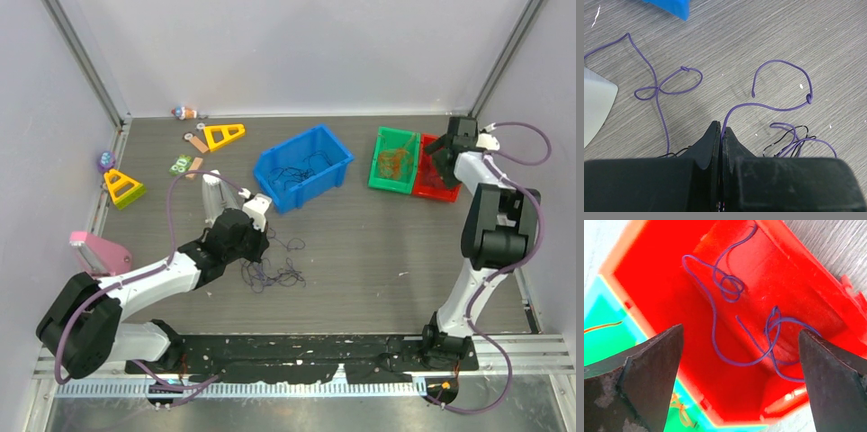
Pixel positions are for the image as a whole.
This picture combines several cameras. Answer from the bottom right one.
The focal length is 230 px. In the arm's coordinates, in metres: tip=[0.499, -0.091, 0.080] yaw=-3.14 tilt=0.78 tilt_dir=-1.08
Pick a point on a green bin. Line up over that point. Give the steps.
Green bin: pixel (600, 319)
Spot straight below the gripper: (769, 313)
Error right in the image ≈ -0.119 m
Error up in the image ≈ -0.002 m
Image right, in the arm's axes = (cos(yaw), sin(yaw)) = (cos(-3.14), sin(-3.14)) = (-1.000, -0.002)
Image up, in the arm's axes = (-sin(yaw), cos(yaw)) = (0.002, -1.000)
Move = error right × image right + error up × image up = -0.119 × (-1.000, -0.002) + (-0.002) × (0.002, -1.000) = (0.119, 0.002) m
New position = tip + move = (0.499, -0.091) + (0.119, 0.002) = (0.618, -0.089) m
Distance to move = √(0.119² + 0.002²) = 0.119 m
Lined up already (within 0.02 m)? 0.119 ≥ 0.02, so no
